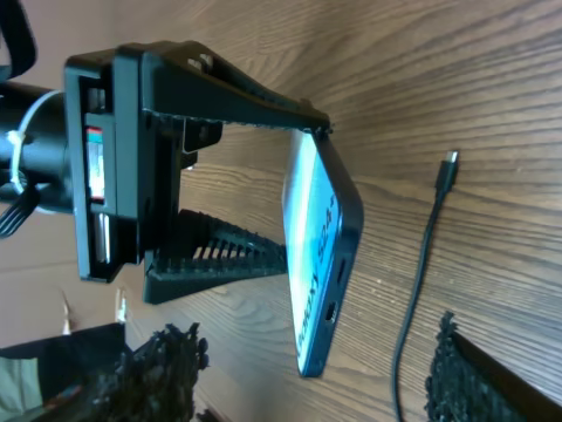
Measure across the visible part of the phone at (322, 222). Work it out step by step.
Real size ≈ 9.7 cm
Edge pixels: (322, 134), (322, 371)
Size in pixels = 371 - 134 = 237 px
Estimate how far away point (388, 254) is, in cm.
30.7
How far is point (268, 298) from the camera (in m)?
0.433
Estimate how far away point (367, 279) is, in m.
0.325
